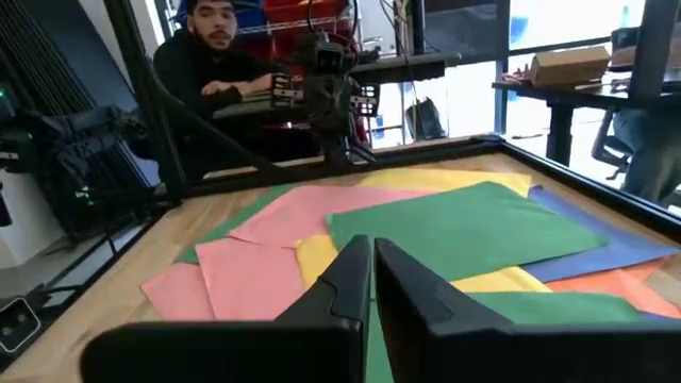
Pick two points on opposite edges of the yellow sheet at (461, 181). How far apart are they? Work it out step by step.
Real size: about 29.9 cm
Opposite edges: (370, 176), (530, 185)
Size in the image = sqrt((530 - 370)^2 + (185 - 176)^2) = 160 px
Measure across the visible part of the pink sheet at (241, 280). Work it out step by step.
Real size: about 11.0 cm
Opposite edges: (207, 289), (297, 266)
Size in the image = sqrt((297 - 207)^2 + (289 - 266)^2) = 93 px
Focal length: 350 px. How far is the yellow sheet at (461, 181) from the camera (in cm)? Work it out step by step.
Depth = focal length * real size / size in the image = 350 * 29.9 / 160 = 65.4 cm
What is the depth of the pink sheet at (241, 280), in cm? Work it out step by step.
Depth = focal length * real size / size in the image = 350 * 11.0 / 93 = 41.4 cm
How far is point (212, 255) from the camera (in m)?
0.49
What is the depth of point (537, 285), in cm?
34.4
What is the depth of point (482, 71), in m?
3.49
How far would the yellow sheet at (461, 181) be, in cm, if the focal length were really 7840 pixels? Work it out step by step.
Depth = focal length * real size / size in the image = 7840 * 29.9 / 160 = 1465.1 cm
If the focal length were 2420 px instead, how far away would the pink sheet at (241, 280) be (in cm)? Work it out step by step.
Depth = focal length * real size / size in the image = 2420 * 11.0 / 93 = 286.2 cm
